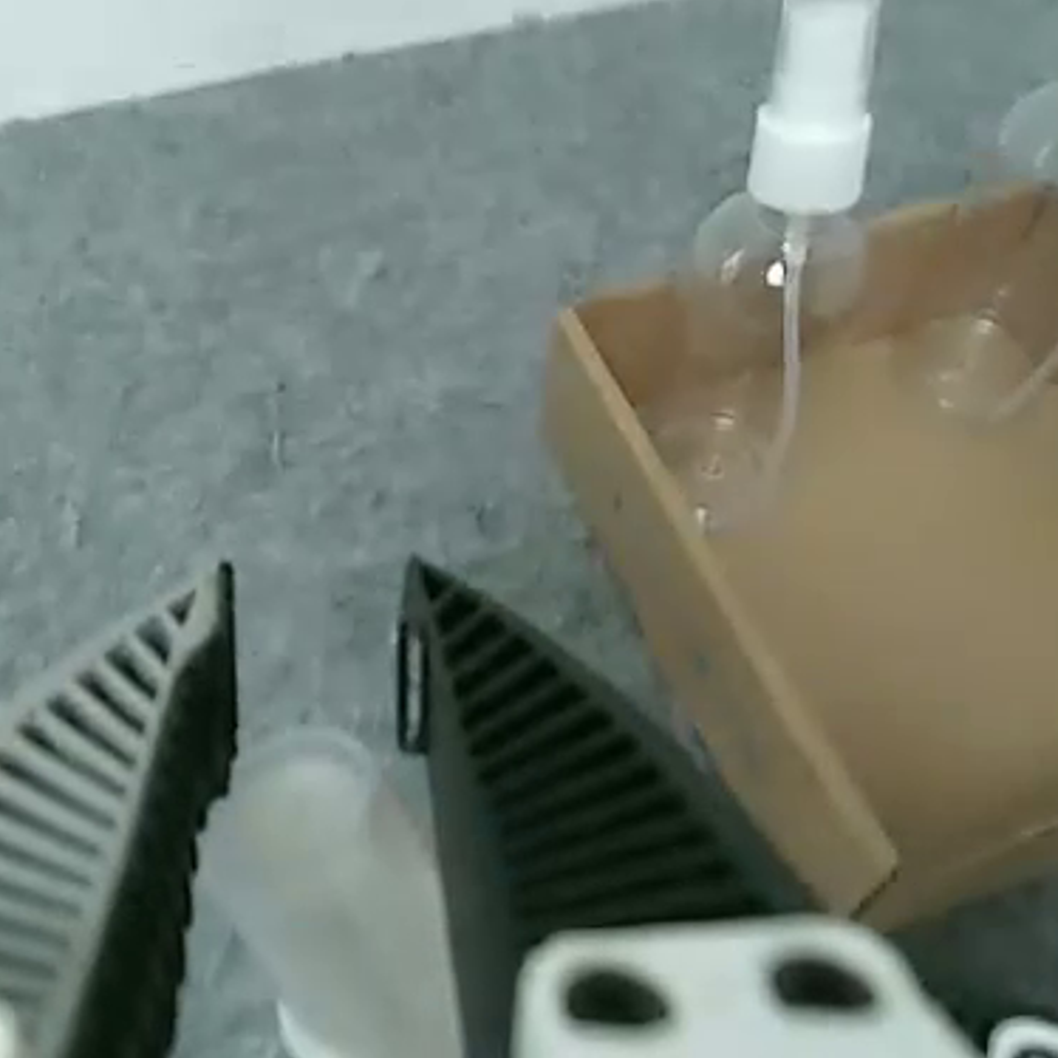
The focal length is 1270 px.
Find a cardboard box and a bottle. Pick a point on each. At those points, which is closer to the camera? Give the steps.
Cardboard box: at (983, 660), depth ≈ 29.7 cm
Bottle: at (776, 270), depth ≈ 26.9 cm
Depths: 26.9 < 29.7
Closer to the camera: bottle
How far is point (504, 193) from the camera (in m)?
0.394
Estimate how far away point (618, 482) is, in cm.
29.4
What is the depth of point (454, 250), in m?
0.380
